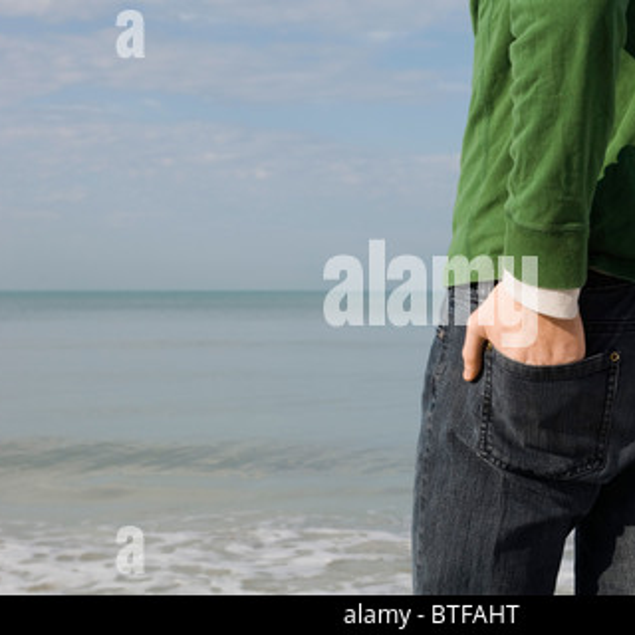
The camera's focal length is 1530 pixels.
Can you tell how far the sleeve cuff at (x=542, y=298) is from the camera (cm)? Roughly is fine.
about 157 centimeters
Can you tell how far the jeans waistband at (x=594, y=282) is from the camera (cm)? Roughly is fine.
about 165 centimeters
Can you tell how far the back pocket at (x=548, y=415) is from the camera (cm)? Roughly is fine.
about 163 centimeters
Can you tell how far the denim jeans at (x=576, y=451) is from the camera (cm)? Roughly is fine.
about 166 centimeters
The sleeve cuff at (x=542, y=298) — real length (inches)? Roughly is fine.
about 3 inches
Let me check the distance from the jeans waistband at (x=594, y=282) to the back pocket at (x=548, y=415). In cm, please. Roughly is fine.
about 15 centimeters
